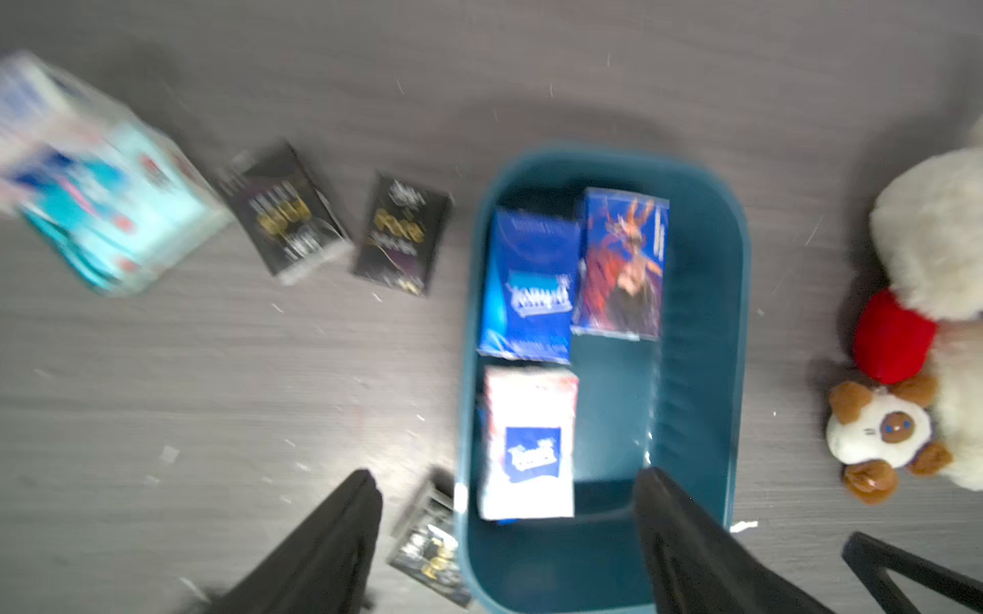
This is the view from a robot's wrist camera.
Seen from the camera, does reaching the blue packet near (534, 246) from its left put the hand between the small brown toy near (878, 429) and the blue packet near (534, 246)? -> No
If the small brown toy near (878, 429) were knocked straight sideways toward the closer of the photo's left and right edges, which edge would it head for, left or right? -> Right
Which of the blue packet near (534, 246) or the small brown toy near (878, 429) survives longer if the picture is cropped downward from its top? -> The small brown toy
